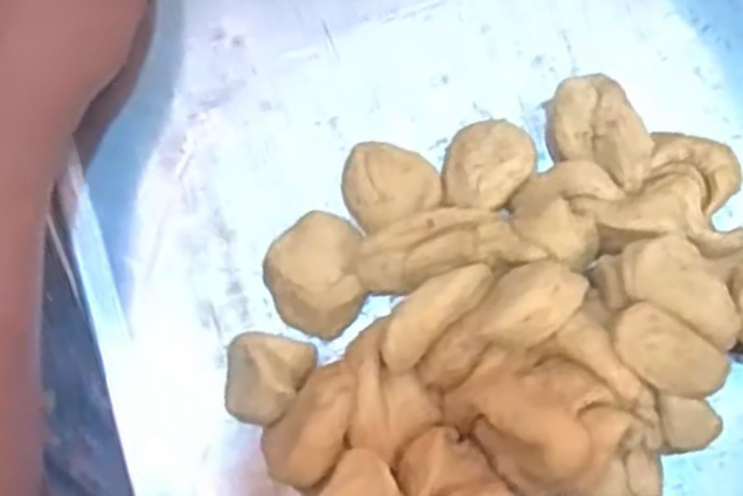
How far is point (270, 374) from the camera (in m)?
0.33
